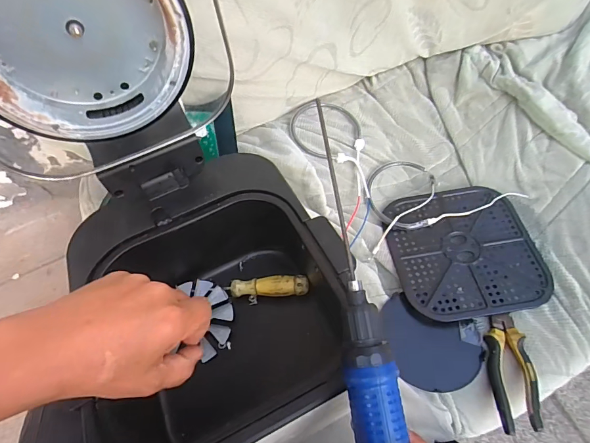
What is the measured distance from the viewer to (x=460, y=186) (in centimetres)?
64.7

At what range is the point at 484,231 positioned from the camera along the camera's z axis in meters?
0.59

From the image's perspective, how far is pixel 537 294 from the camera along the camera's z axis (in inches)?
20.68

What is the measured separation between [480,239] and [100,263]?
540 mm

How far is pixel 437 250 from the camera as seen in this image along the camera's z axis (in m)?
0.58

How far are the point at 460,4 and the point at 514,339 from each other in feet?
1.81

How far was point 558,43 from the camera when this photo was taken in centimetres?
69.3

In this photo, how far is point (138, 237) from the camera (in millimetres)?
453

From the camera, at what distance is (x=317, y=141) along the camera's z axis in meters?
0.65

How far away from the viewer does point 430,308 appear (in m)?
0.53

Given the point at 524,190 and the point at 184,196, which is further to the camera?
the point at 524,190

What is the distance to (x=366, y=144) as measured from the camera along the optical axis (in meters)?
0.65

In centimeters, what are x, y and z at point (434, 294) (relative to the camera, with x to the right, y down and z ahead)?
(20.3, 10.6, 54.3)

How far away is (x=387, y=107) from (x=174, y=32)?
0.45 m

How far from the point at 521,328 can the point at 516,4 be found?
55.8 cm

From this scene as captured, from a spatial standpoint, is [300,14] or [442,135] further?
[442,135]

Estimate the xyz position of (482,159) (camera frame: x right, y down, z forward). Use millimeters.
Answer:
(329, -109, 656)

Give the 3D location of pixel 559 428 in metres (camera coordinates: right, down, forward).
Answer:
(0.556, 0.436, 0.786)

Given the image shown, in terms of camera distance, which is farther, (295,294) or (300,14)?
(300,14)

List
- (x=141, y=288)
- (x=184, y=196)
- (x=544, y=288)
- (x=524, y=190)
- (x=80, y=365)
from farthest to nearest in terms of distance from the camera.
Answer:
(x=524, y=190) > (x=544, y=288) > (x=184, y=196) > (x=141, y=288) > (x=80, y=365)

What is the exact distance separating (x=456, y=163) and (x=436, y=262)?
0.20 meters

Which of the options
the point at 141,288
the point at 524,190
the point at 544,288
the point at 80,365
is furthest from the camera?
the point at 524,190

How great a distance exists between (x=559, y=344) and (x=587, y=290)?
0.303 ft
